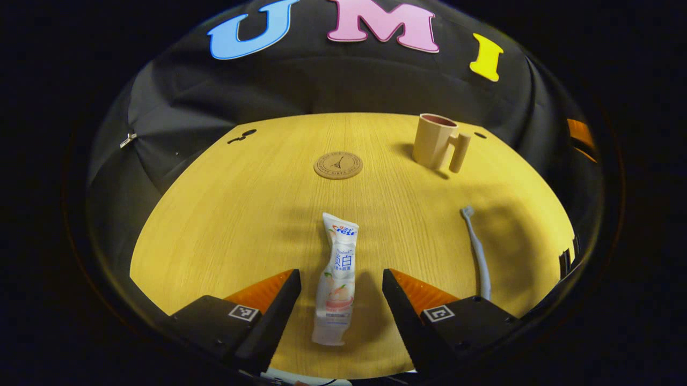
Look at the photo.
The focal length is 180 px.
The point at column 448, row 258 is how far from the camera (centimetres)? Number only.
17
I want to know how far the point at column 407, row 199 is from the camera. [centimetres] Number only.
25
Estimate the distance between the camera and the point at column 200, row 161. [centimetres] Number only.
37
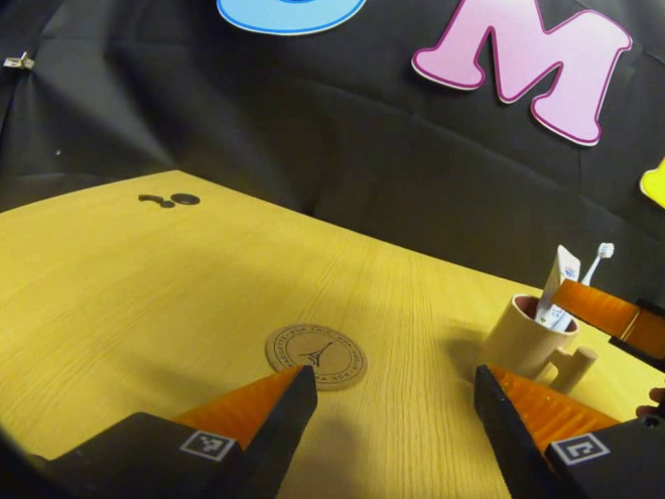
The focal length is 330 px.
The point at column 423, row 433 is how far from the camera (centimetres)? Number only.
22
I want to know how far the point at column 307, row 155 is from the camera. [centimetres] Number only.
55
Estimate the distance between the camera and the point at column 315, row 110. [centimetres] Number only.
50
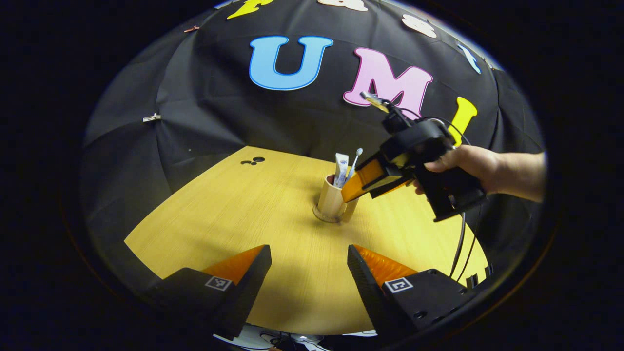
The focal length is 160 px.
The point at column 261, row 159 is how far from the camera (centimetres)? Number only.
66
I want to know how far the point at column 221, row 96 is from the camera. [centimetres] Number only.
52
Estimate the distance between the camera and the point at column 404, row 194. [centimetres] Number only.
61
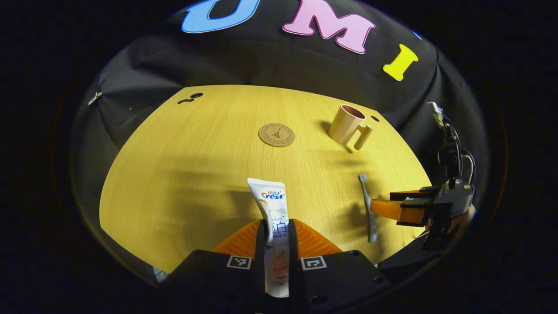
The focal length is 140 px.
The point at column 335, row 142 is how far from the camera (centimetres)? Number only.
37
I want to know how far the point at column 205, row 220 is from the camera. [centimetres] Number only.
18
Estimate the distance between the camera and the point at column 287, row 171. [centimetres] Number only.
28
